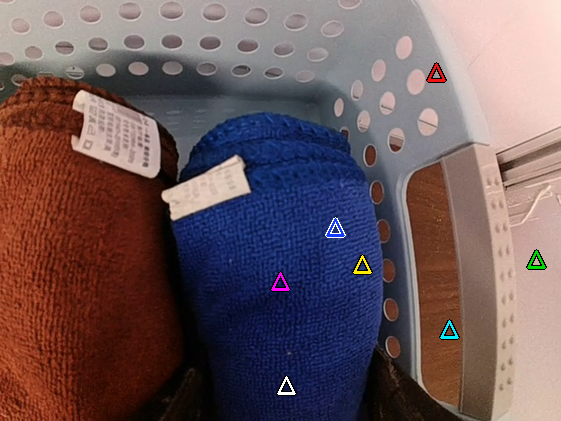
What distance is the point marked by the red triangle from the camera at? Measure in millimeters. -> 74mm
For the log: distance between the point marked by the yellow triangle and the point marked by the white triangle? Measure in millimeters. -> 34mm
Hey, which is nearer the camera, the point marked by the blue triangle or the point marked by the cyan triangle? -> the point marked by the blue triangle
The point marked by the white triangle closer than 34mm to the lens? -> no
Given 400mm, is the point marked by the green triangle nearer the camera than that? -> yes
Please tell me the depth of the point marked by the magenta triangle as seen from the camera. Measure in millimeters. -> 62mm
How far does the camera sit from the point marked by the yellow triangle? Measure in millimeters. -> 68mm
